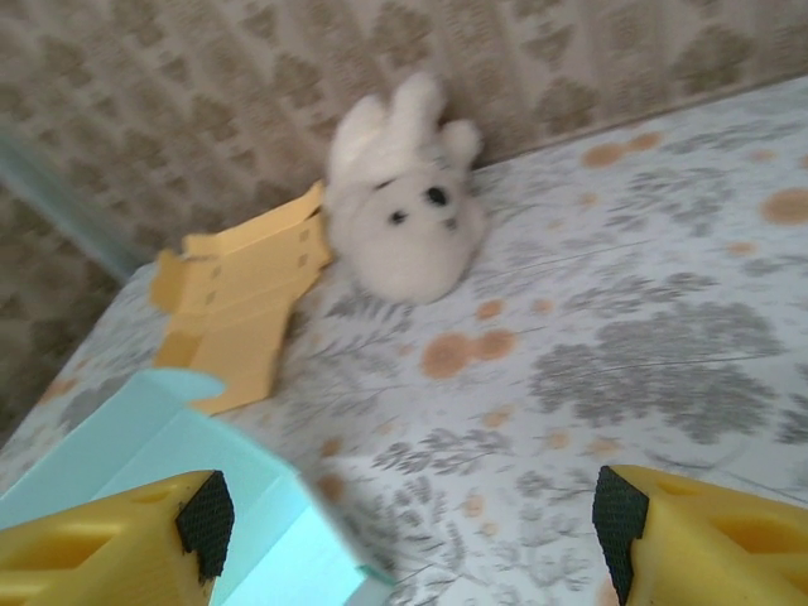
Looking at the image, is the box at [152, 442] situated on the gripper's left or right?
left
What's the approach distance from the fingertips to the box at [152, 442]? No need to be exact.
14 centimeters
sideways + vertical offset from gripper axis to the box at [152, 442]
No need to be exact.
left 14 centimeters and down 11 centimeters
